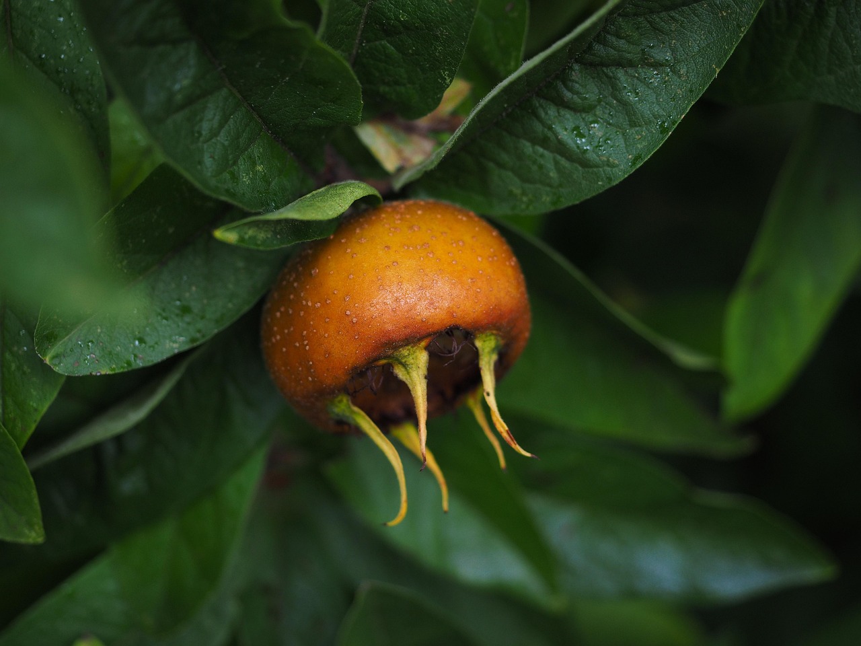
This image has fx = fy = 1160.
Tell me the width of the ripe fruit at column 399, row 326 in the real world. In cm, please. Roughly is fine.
~3 centimetres

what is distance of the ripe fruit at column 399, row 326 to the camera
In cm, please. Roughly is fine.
~14 centimetres

